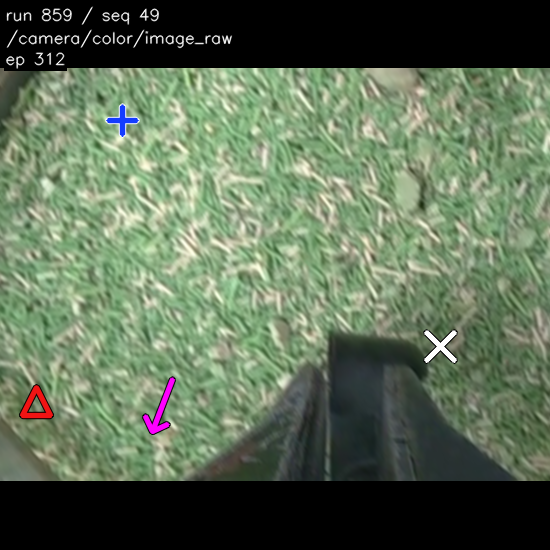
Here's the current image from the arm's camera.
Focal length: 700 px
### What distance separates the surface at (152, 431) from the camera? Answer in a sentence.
That's 27.1 centimetres.

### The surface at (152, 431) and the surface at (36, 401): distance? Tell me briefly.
About 4.4 centimetres.

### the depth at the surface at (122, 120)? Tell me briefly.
About 25.8 centimetres.

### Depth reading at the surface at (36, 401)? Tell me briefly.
Around 27.4 centimetres.

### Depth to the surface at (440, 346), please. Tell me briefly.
24.6 centimetres from the camera.

